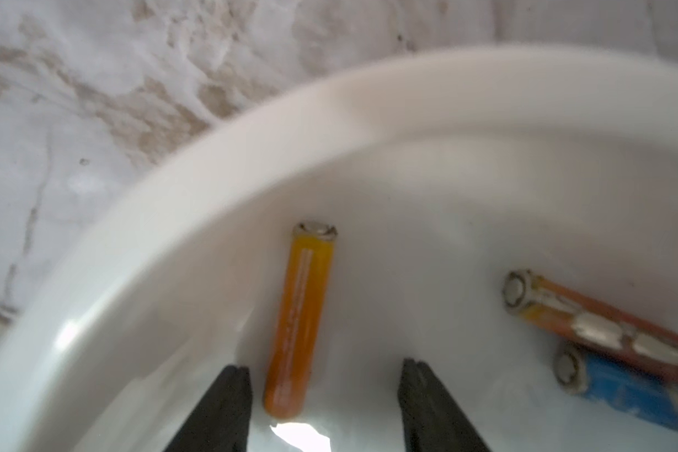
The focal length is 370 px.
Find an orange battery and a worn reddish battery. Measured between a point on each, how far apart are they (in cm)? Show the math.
Orange battery: pixel (300, 320), depth ~ 9.2 cm
Worn reddish battery: pixel (602, 326), depth ~ 8.5 cm
Gap across the image ~ 7.0 cm
Depth gap = 9.2 - 8.5 = 0.7 cm
Total distance = sqrt(gap across the image**2 + depth gap**2) = sqrt(7.0**2 + 0.7**2) = 7.0 cm
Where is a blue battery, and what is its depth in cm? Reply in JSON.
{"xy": [658, 402], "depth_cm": 8.3}
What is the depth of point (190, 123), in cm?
9.4
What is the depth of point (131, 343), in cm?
9.9
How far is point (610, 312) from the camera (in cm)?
8.8
